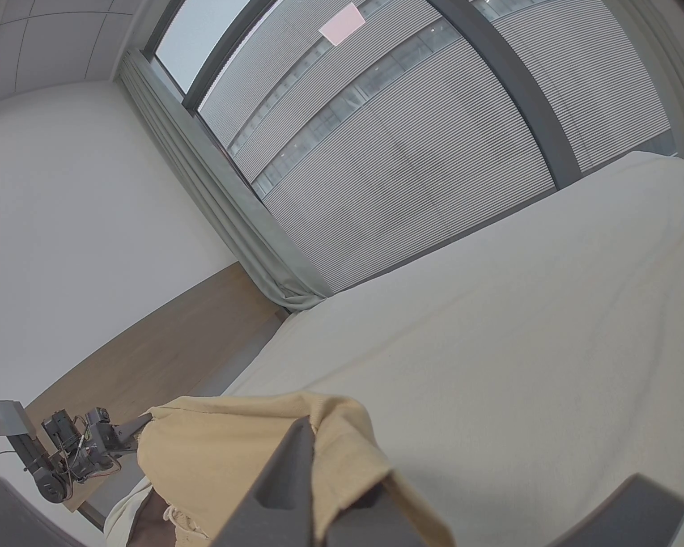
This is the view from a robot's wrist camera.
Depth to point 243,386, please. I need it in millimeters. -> 785 millimeters
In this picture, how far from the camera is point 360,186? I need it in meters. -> 1.108 meters
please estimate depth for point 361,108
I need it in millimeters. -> 957 millimeters
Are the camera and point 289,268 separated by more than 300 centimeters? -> Nope
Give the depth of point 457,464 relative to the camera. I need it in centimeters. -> 20.8 centimeters
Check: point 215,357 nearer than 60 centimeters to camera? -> Nope
